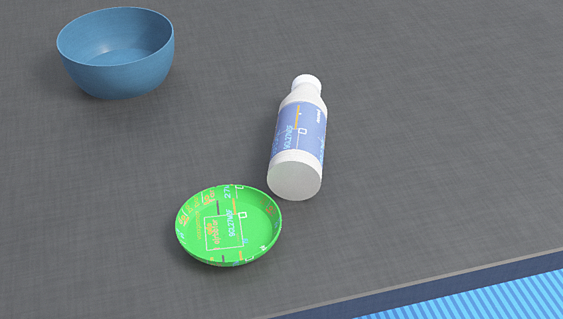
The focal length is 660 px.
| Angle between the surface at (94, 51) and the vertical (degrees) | 27° |
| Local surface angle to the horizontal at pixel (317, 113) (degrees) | 41° |
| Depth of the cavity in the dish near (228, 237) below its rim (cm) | 1.3 centimetres |
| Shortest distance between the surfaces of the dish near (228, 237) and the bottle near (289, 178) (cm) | 1.0 centimetres |
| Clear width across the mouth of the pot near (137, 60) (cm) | 12.1 centimetres |
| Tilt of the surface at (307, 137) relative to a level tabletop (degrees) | 21° |
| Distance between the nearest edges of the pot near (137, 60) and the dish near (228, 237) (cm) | 17.5 centimetres |
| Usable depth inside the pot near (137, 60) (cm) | 4.8 centimetres |
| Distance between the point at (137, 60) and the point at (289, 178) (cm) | 28.6 centimetres |
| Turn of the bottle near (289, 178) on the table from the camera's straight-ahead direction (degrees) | 6° |
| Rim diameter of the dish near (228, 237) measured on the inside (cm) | 8.6 centimetres |
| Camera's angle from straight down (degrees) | 49° |
